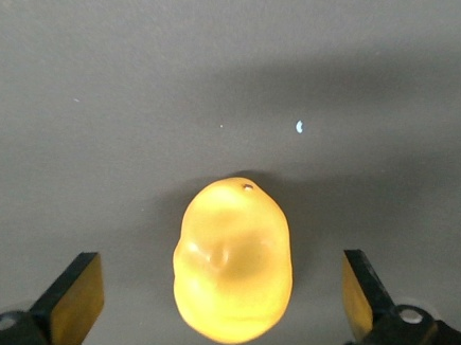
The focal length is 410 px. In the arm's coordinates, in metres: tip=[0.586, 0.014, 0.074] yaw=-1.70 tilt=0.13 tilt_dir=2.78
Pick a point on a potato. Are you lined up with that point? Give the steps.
Potato: at (232, 261)
Going straight down, the gripper lands at: (229, 241)
Offset right in the image ≈ 0.001 m
Offset up in the image ≈ -0.009 m
Image right, in the arm's axes = (cos(yaw), sin(yaw)) = (cos(-1.70), sin(-1.70)) = (-0.129, -0.992)
Image up, in the arm's axes = (-sin(yaw), cos(yaw)) = (0.992, -0.129)
Move = offset right * image right + offset up * image up = 0.001 * (-0.129, -0.992) + (-0.009) * (0.992, -0.129) = (-0.009, 0.000) m
New position = tip + move = (0.586, 0.014) + (-0.009, 0.000) = (0.577, 0.014) m
Length of the move = sqrt((-0.009)^2 + 0.000^2) = 0.009 m
Lined up (within 0.02 m)? 0.009 < 0.02, so yes
